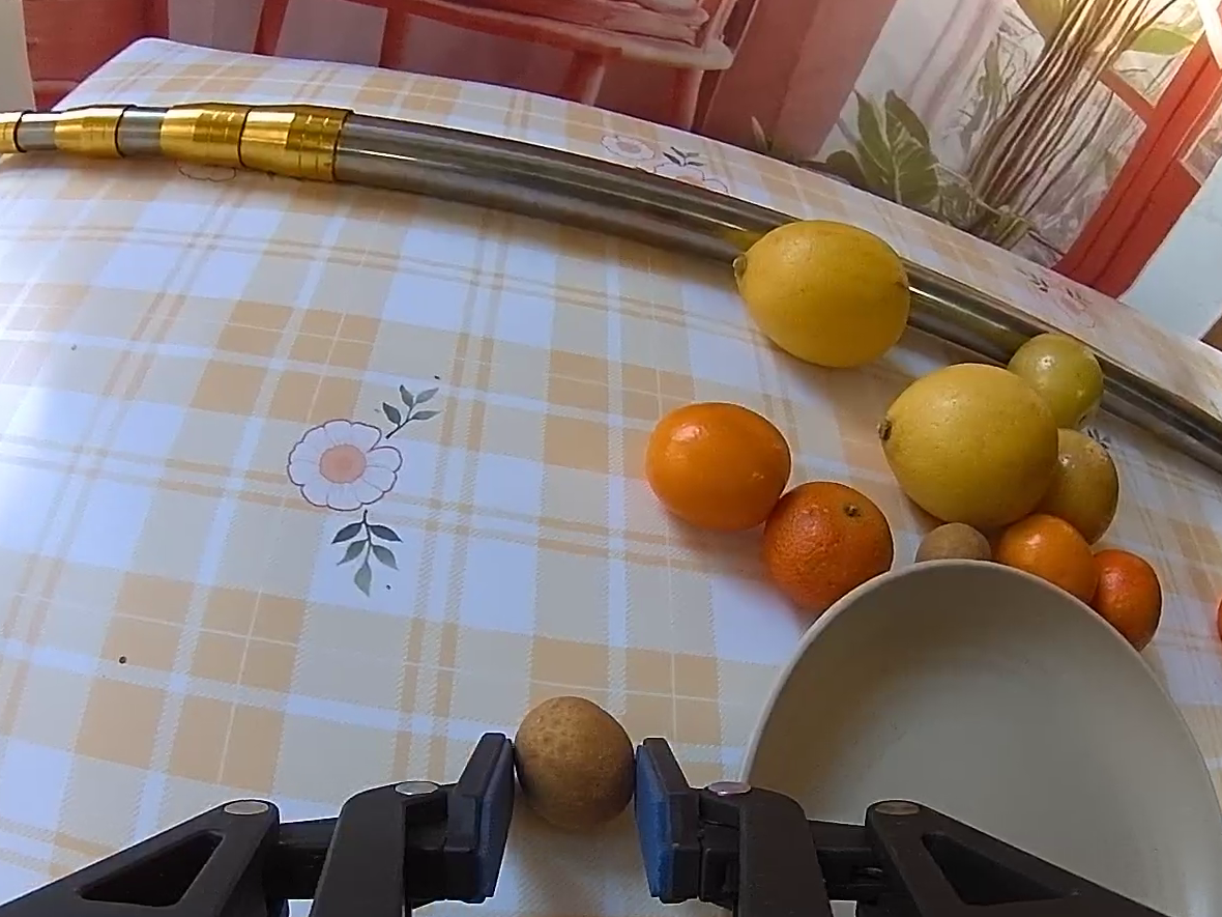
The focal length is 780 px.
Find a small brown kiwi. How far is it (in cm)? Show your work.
Location: (574, 755)
Opposite edges: (574, 696), (574, 829)
Size in pixels = 829 - 696 = 133 px
Actual size: about 2.6 cm
Distance from the camera = focal length * actual size / size in pixels = 780 * 2.6 / 133 = 15.2 cm
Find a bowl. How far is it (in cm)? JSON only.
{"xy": [965, 690], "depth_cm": 20.9}
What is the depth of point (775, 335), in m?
0.26
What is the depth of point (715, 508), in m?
0.21
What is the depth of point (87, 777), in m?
0.15
